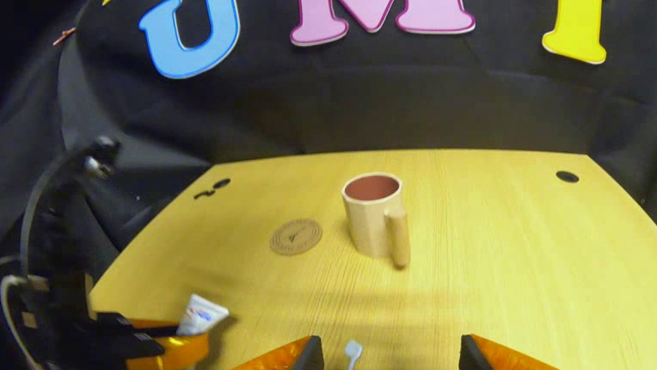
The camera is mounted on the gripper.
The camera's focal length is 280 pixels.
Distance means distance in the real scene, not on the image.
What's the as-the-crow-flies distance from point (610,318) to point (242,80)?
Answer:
About 821 millimeters.
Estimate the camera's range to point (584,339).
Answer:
About 143 millimeters.
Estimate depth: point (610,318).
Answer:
About 143 millimeters.
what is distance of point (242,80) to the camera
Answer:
About 602 millimeters.
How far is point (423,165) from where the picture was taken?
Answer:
About 566 millimeters.
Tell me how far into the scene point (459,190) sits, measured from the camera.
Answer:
About 452 millimeters.
